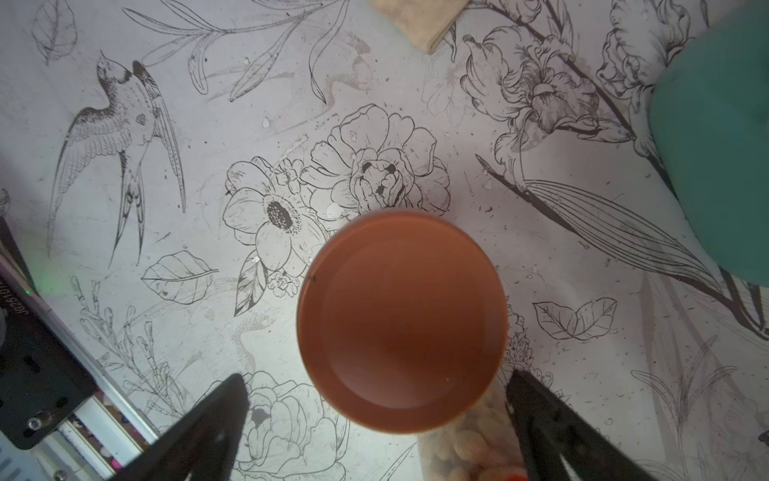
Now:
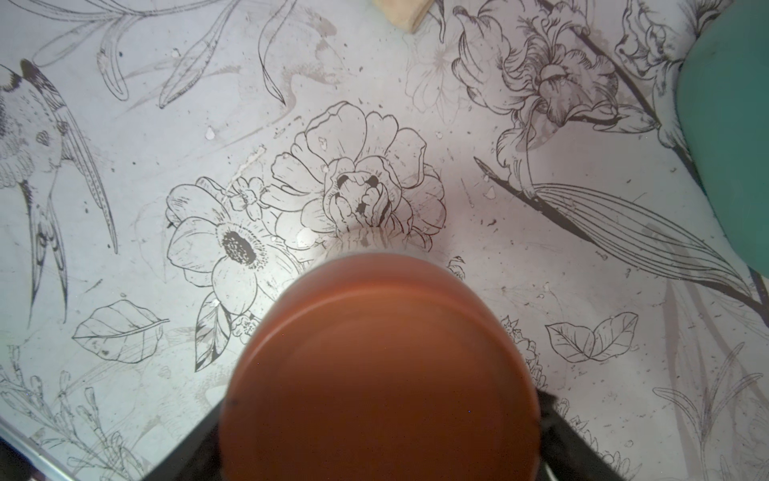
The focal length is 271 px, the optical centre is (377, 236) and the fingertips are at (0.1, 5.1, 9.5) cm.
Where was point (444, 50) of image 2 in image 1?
[455, 68]
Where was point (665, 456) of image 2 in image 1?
[643, 438]
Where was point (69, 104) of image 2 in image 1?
[163, 94]
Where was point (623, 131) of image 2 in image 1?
[603, 140]
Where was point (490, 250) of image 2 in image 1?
[486, 233]
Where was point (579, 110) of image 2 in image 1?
[565, 121]
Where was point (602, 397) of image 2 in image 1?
[583, 374]
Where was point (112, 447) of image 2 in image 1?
[160, 375]
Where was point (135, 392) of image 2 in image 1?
[184, 329]
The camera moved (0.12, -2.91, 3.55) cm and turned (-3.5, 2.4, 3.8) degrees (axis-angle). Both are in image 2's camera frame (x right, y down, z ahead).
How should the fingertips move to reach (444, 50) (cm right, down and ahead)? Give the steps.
Match in image 1: (455, 68)
Lens distortion: small
Corrected for the turn = (455, 68) rotated by (3.5, -2.4, -3.8) degrees = (434, 41)
Disparity in x = 434 − 444 = -10 px
Pixels from centre = 434 − 377 = 57 px
Depth = (focal length × move right − pixels from centre × move ahead) ÷ disparity = (271 × 0.12 − 57 × 3.55) ÷ (-10) = (32.52 − 202.35) ÷ (-10) = -169.83 ÷ (-10) = 17.0 cm
Right of the camera ≈ 4.2 cm
Down from the camera ≈ -10.9 cm
From the fingertips = (right, down, depth) − fingertips = (4.2, -10.9, 17.0) − (0.1, 5.1, 9.5) = (4.1, -16.0, 7.5) cm
If I closed now, would that point be between the fingertips? no
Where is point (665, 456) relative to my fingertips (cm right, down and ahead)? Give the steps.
Match in image 1: (643, 438)
Lens distortion: small
Corrected for the turn = (643, 438) rotated by (3.5, -2.4, -3.8) degrees = (623, 390)
Disparity in y = 390 − 456 = -66 px
Pixels from centre = 390 − 236 = 154 px
Depth = (focal length × move down − pixels from centre × move ahead) ÷ disparity = (271 × (-2.91) − 154 × 3.55) ÷ (-66) = (-788.61 − 546.7) ÷ (-66) = -1335.31 ÷ (-66) = 20.2 cm
Right of the camera ≈ 21.5 cm
Down from the camera ≈ 15.4 cm
From the fingertips = (right, down, depth) − fingertips = (21.5, 15.4, 20.2) − (0.1, 5.1, 9.5) = (21.4, 10.3, 10.7) cm
If I closed now, would that point be between the fingertips? no
